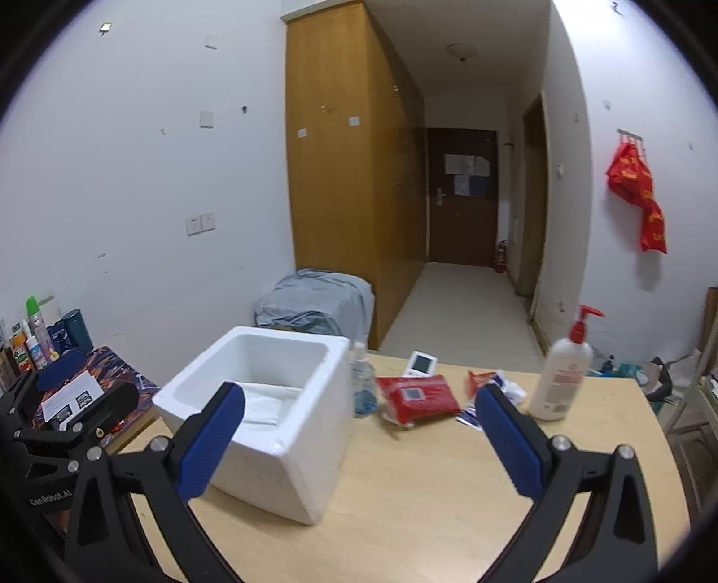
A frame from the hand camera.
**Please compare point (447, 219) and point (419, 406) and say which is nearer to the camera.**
point (419, 406)

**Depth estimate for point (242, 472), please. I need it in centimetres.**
21 centimeters

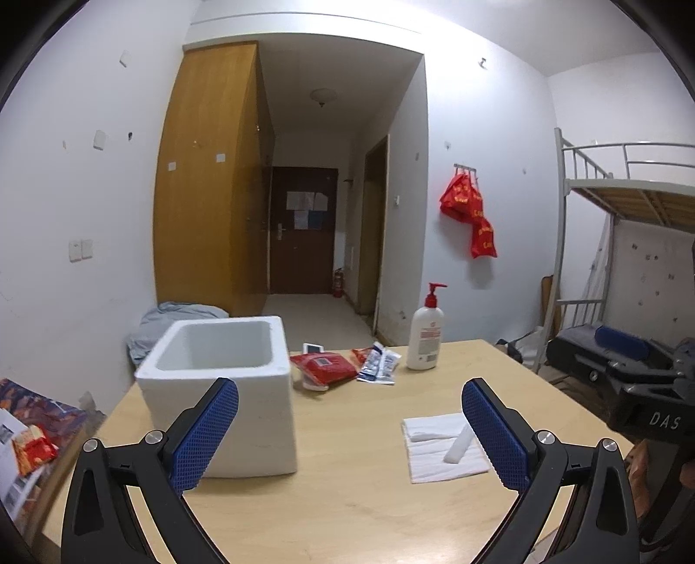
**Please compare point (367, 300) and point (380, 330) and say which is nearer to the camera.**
point (380, 330)

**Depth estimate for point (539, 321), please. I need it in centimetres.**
216 centimeters

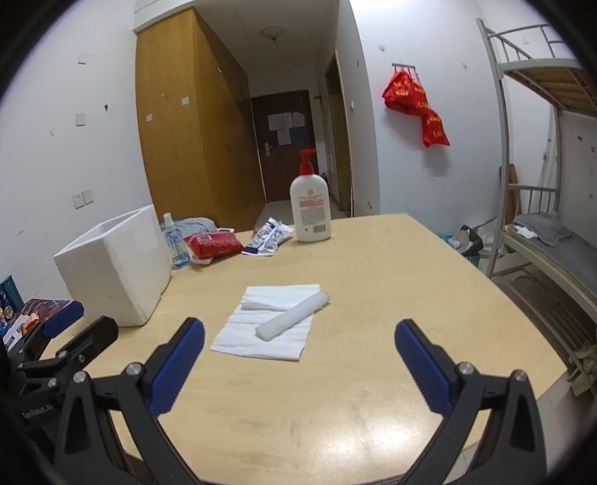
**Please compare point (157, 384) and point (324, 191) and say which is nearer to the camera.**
point (157, 384)

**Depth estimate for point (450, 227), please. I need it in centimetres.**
169 centimeters

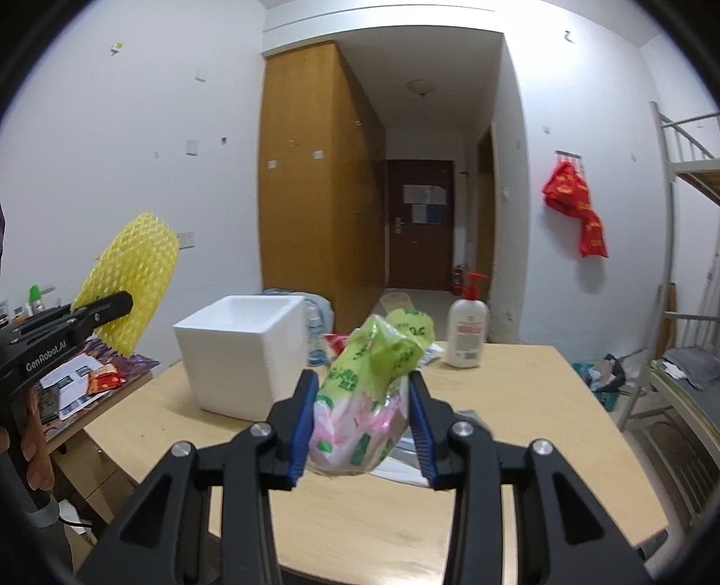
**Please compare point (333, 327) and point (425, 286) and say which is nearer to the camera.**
point (333, 327)

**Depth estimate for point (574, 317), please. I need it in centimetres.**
145 centimeters

